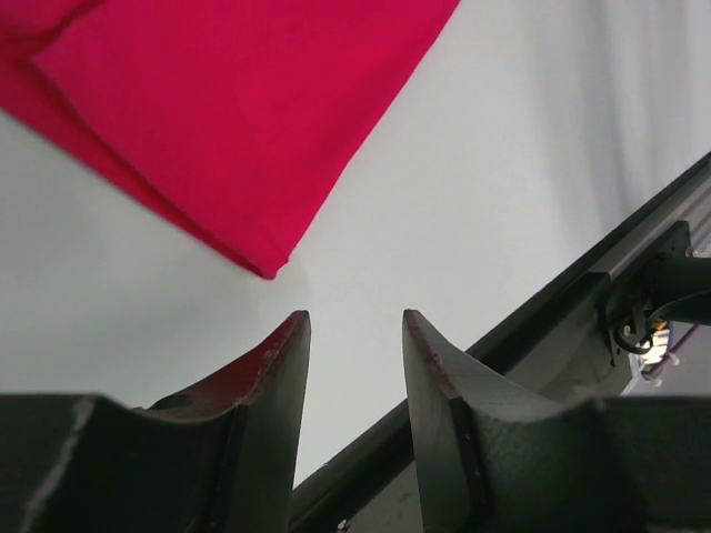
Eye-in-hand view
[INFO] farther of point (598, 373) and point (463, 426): Point (598, 373).
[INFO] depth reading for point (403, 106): 9 inches.
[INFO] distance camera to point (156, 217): 7 inches.
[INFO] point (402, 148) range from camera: 9 inches.
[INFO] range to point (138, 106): 6 inches.
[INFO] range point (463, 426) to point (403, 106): 8 inches.
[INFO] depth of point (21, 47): 5 inches.
